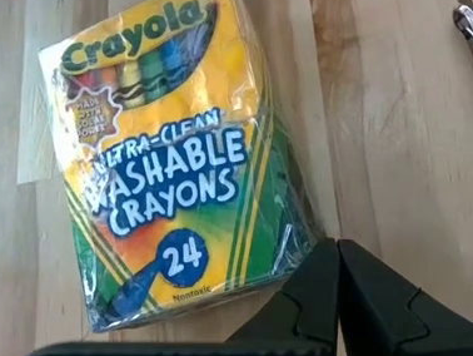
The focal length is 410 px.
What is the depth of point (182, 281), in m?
0.114
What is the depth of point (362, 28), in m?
0.145
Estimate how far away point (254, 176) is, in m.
0.115
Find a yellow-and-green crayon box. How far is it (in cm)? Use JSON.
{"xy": [197, 230], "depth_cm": 11.5}
